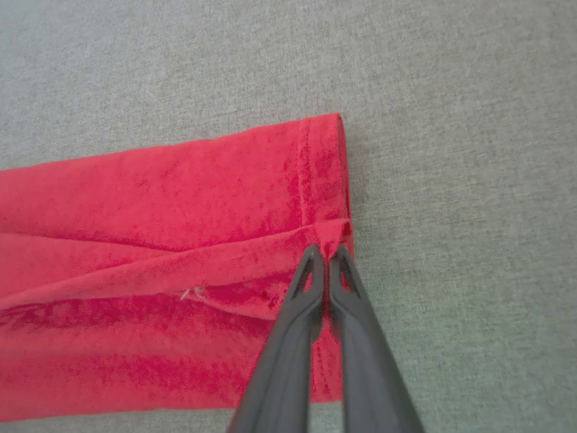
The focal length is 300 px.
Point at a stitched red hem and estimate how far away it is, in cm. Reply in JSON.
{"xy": [323, 175], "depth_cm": 11.6}
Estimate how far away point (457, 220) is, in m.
0.118
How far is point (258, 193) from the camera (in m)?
0.121
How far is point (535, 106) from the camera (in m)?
0.122
